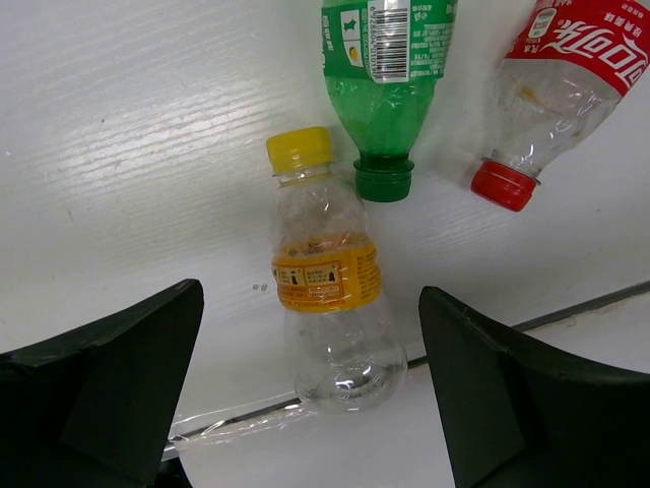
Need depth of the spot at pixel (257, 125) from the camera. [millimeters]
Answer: about 218 millimeters
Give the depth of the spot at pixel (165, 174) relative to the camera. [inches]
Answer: about 8.7 inches
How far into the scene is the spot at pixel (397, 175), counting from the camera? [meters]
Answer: about 0.205 meters
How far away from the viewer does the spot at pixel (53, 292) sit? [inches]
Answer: about 9.2 inches
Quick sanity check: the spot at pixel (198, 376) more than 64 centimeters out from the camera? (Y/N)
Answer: N
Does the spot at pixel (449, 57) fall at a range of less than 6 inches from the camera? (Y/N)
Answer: N
